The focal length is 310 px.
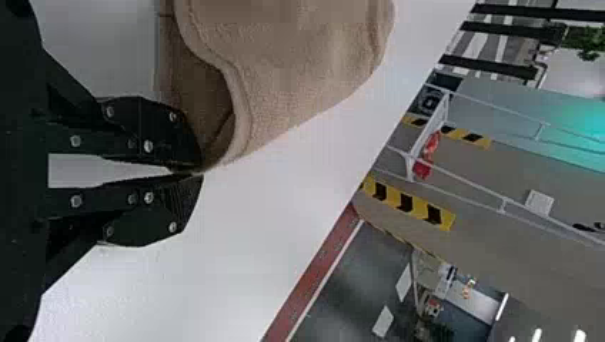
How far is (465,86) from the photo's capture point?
2396mm

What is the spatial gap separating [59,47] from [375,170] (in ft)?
7.091

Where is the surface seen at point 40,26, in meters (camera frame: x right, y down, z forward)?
(-0.118, -0.064, 0.136)

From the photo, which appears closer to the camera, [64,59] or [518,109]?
[64,59]

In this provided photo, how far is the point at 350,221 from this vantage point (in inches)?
111.90

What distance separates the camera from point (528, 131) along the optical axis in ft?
6.644

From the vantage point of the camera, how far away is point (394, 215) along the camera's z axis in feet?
7.655

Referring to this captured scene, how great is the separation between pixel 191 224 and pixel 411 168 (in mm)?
1853

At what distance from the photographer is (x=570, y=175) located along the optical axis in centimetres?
182.1

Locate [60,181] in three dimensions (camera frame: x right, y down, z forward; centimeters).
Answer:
(-13.1, 0.6, 16.3)

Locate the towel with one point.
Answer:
(300, 64)

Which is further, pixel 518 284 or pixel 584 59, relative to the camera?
pixel 584 59

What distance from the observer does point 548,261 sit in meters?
1.637

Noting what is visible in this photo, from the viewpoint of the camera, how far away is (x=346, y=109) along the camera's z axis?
0.370 meters

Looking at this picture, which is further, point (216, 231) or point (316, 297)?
point (316, 297)

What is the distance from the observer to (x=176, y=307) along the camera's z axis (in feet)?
0.877

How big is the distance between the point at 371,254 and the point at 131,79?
154.07 inches

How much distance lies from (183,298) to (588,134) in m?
2.496
